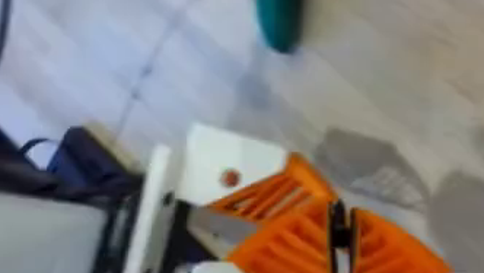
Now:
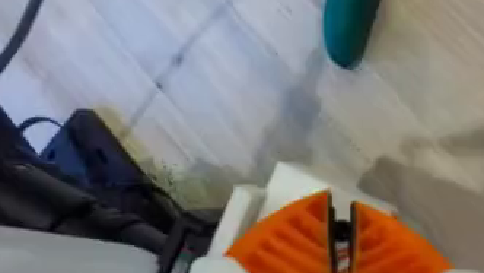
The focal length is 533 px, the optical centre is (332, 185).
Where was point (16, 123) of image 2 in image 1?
[20, 146]
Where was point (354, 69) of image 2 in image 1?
[293, 53]
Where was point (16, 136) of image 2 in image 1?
[21, 157]
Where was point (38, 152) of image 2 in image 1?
[42, 168]
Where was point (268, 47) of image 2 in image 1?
[219, 46]
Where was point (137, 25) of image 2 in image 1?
[109, 46]
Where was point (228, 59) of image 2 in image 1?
[187, 62]
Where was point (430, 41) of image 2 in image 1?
[355, 17]
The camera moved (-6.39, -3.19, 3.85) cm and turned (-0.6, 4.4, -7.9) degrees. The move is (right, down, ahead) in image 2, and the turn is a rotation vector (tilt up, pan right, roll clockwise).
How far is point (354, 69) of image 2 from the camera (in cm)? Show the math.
Same point in image 1: (293, 53)
Lens distortion: small
Corrected for the turn = (293, 53) rotated by (0.6, -4.4, 7.9) degrees = (271, 39)
Shift in x = 271 - 354 = -83 px
Pixels from centre = 271 - 332 = -61 px
Depth = (focal length * move right - pixels from centre * move ahead) / shift = (533 * (-6.39) - (-61) * 3.85) / (-83) = (-3405.87 - (-234.85)) / (-83) = -3171.02 / (-83) = 38.2 cm
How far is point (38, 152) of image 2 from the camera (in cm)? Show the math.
Same point in image 1: (42, 168)
Lens distortion: small
Corrected for the turn = (42, 168) rotated by (0.6, -4.4, 7.9) degrees = (-8, 117)
Shift in x = -8 - 38 = -46 px
Pixels from centre = -8 - 332 = -340 px
Depth = (focal length * move right - pixels from centre * move ahead) / shift = (533 * (-6.39) - (-340) * 3.85) / (-46) = (-3405.87 - (-1309)) / (-46) = -2096.87 / (-46) = 45.6 cm
